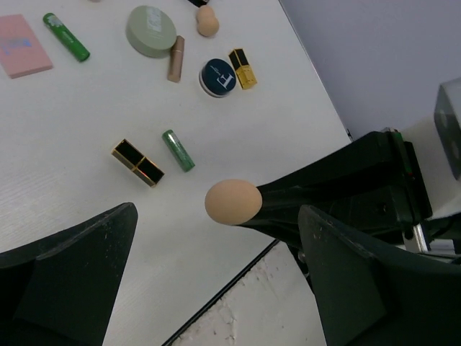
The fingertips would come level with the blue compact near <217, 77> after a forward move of thirty-six centimetres.
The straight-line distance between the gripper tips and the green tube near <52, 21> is thirty-nine centimetres.
